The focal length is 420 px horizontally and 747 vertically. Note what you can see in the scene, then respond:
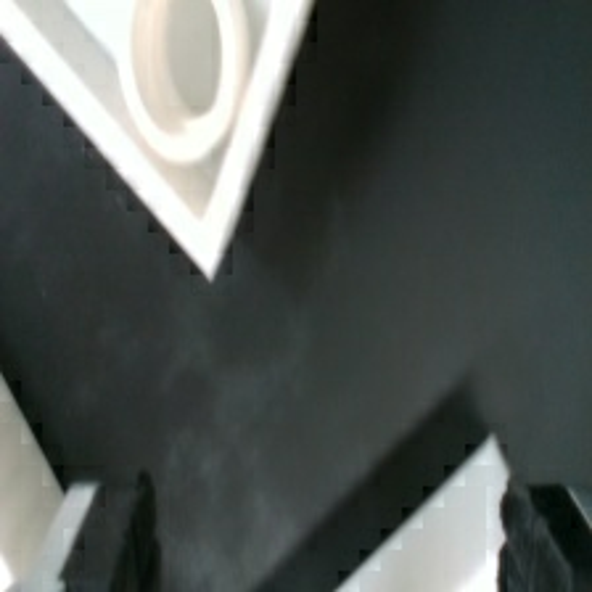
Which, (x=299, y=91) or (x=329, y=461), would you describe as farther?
(x=329, y=461)

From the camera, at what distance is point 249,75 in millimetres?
127

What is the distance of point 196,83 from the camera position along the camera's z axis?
140 millimetres

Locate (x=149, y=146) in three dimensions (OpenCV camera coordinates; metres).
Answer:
(-0.045, -0.024, 0.123)

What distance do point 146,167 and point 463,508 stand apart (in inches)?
5.05

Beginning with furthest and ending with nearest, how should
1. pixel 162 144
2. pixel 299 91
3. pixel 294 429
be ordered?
pixel 294 429, pixel 299 91, pixel 162 144

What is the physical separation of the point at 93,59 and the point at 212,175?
0.041 meters

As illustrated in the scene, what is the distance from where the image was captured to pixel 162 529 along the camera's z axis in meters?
0.171

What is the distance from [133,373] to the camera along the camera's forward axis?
161mm

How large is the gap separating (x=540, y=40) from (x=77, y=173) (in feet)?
0.521

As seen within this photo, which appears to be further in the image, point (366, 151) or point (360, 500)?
point (360, 500)

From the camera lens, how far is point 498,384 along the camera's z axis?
6.10 inches

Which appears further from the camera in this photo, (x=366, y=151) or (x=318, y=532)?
(x=318, y=532)

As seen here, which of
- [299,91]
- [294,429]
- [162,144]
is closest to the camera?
[162,144]

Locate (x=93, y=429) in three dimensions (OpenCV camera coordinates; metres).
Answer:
(-0.082, 0.031, 0.166)

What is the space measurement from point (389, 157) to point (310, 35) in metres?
0.035

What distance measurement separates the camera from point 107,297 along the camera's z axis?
15.7 centimetres

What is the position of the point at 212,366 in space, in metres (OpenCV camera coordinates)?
(-0.033, 0.016, 0.159)

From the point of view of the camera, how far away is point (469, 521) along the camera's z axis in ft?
0.494

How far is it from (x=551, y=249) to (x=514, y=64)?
0.039 meters

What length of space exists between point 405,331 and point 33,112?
13.9 cm

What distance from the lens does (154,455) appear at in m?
0.166

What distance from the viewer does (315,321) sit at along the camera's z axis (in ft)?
0.506
